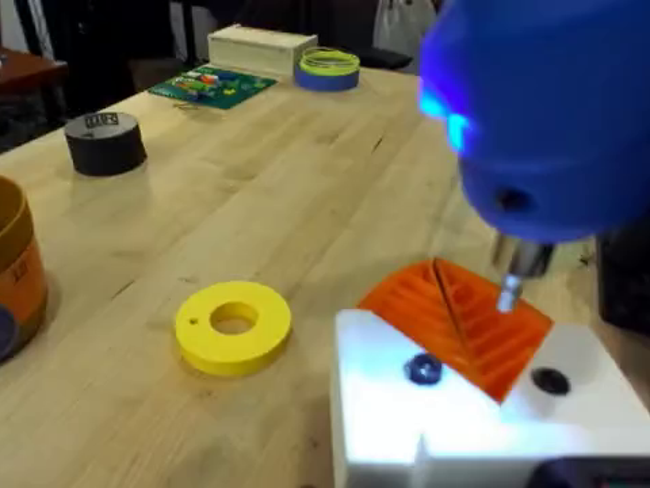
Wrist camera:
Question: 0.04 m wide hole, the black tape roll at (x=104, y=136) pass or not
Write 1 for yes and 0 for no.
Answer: 0

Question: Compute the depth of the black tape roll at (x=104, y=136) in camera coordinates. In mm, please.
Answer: 577 mm.

